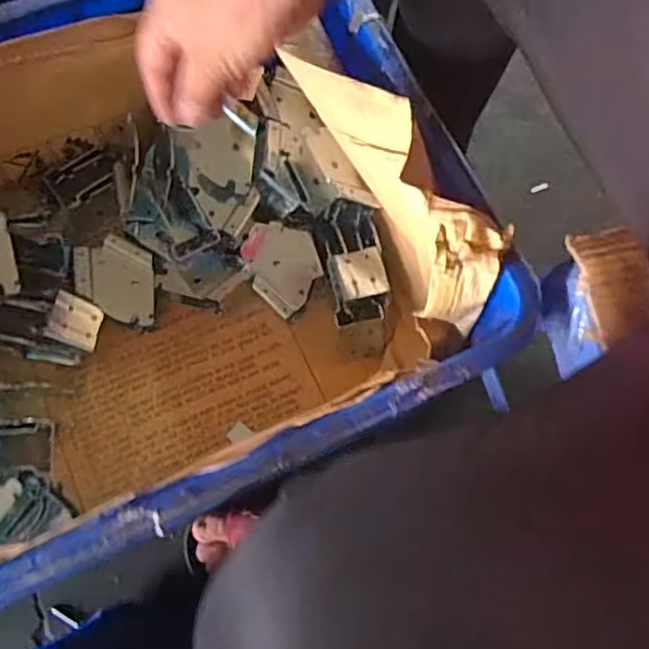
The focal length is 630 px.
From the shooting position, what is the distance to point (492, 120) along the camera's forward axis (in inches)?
31.89

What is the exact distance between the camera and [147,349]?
26.64 inches

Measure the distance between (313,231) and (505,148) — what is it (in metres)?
0.30

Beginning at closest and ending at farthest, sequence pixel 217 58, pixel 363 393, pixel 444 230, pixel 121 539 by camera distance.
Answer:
pixel 217 58 → pixel 121 539 → pixel 444 230 → pixel 363 393

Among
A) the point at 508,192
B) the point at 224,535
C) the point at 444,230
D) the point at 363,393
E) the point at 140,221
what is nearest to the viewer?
the point at 444,230

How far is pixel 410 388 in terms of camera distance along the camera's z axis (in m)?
0.43

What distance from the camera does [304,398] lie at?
0.68 metres

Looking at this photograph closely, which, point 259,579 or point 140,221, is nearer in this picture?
point 259,579

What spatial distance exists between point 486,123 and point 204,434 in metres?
0.52

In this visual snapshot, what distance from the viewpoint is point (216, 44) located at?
0.33 meters

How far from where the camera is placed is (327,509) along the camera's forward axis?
10.80 inches

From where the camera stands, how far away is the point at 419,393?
1.425 feet

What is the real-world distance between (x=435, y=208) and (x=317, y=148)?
0.670 feet

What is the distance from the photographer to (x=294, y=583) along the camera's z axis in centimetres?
23.7

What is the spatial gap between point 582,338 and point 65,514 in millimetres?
485

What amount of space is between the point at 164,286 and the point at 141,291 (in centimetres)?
2.6

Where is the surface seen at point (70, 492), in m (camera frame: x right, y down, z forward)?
(-0.254, 0.168, 0.620)

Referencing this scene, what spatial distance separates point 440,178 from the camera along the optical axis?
1.570 ft

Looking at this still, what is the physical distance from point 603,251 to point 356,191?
0.25 m

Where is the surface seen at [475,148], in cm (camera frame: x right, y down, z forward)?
(19.3, -22.5, 80.4)

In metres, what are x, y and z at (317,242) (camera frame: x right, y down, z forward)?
(-0.008, -0.089, 0.677)

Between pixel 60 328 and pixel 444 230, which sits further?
pixel 60 328

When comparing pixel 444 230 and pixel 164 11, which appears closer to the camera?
pixel 164 11
